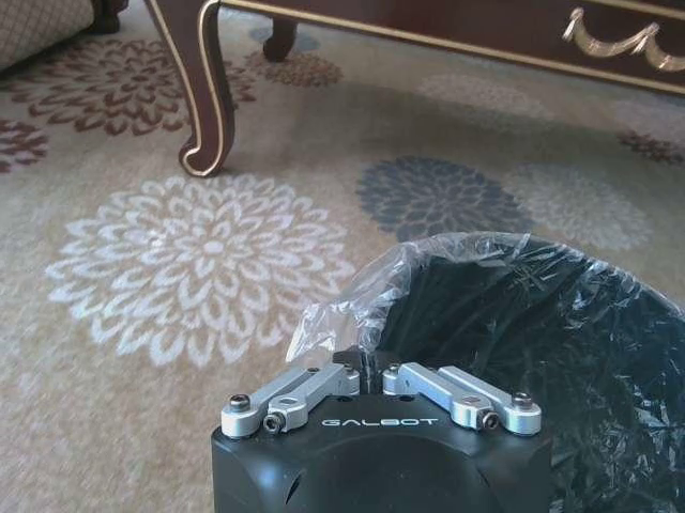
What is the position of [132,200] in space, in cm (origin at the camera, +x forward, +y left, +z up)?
(72.6, 36.7, 10.7)

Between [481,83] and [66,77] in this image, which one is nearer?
[66,77]

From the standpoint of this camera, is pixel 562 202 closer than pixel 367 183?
No

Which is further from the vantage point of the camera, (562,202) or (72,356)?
(562,202)

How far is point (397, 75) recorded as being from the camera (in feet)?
4.598

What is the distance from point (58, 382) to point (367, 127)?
2.820ft

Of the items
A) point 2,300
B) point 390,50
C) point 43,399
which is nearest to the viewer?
point 43,399

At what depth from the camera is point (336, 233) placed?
2.462 feet

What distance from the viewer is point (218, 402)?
49.3 centimetres

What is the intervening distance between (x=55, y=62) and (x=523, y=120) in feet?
4.263

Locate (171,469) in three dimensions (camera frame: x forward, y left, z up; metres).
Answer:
(0.432, 0.178, -0.215)

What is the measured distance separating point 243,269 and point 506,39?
519mm

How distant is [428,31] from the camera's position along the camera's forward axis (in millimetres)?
612

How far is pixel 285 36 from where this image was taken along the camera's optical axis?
1281 millimetres

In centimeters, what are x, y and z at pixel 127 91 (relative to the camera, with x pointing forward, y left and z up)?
(100.9, 52.3, 41.2)

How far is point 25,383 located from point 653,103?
2102 mm

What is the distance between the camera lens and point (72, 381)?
0.482 meters

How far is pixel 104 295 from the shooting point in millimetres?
574

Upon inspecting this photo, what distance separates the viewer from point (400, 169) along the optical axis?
3.117ft

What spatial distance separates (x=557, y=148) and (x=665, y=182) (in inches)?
11.41

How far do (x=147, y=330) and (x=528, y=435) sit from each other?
0.522 m

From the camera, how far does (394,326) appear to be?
206 millimetres

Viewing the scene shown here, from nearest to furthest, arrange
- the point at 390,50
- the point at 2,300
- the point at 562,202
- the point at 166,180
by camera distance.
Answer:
the point at 2,300 → the point at 166,180 → the point at 562,202 → the point at 390,50
